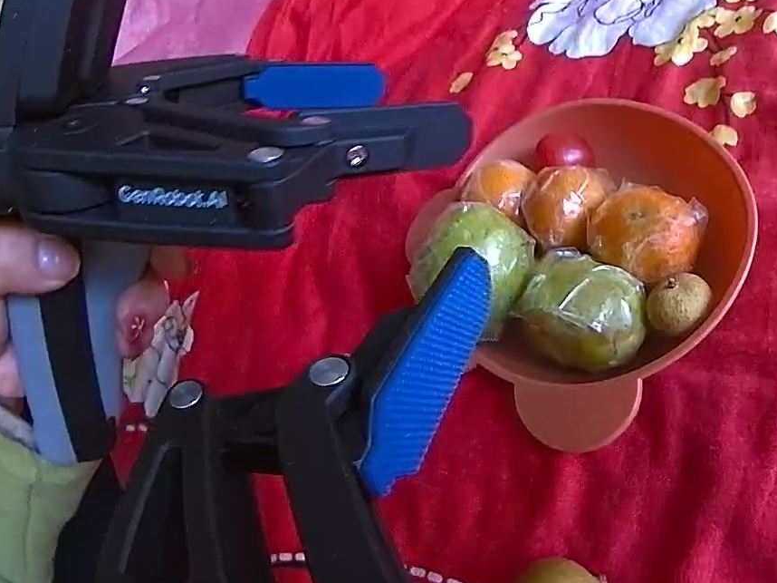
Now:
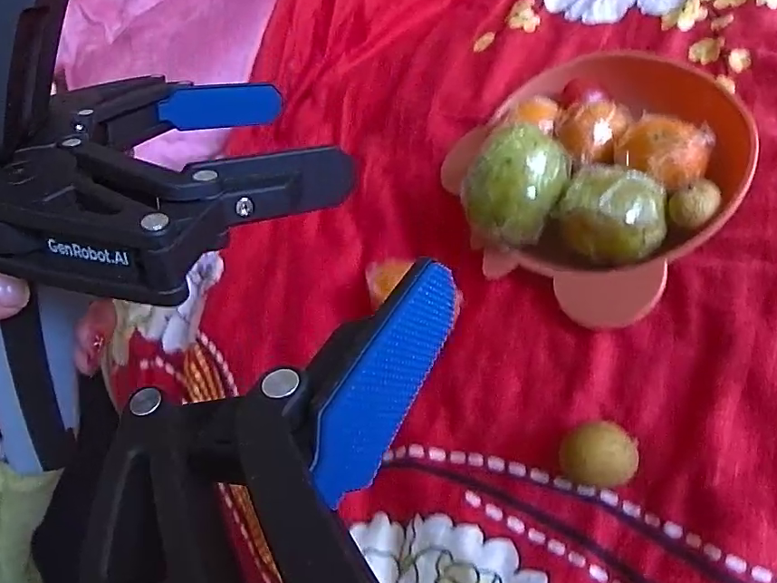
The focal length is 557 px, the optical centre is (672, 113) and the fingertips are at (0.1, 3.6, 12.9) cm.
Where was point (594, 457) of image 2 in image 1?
out of view
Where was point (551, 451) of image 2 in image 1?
out of view
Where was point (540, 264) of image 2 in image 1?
[501, 366]
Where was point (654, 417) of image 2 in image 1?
[624, 557]
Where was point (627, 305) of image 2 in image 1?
[594, 427]
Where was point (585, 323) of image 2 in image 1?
[548, 443]
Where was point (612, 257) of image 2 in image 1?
[580, 364]
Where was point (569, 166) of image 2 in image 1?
[532, 250]
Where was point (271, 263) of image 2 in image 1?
[238, 333]
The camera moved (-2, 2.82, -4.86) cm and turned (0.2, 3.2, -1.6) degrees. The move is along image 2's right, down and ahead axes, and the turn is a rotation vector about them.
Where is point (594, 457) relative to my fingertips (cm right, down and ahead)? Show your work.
In image 1: out of view, so can't triangulate
Depth ≈ 15.9 cm
Right of the camera ≈ -2.6 cm
Down from the camera ≈ 11.5 cm
Offset = (right, down, depth) - fingertips = (-2.6, 11.5, 15.9) - (0.1, 3.6, 12.9) = (-2.7, 7.9, 3.0) cm
Is that point where the fingertips would close? no
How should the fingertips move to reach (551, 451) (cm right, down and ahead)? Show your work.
In image 1: out of view, so can't triangulate
Depth ≈ 17.5 cm
Right of the camera ≈ -4.5 cm
Down from the camera ≈ 12.5 cm
Offset = (right, down, depth) - fingertips = (-4.5, 12.5, 17.5) - (0.1, 3.6, 12.9) = (-4.6, 8.9, 4.6) cm
Is that point where the fingertips would close? no
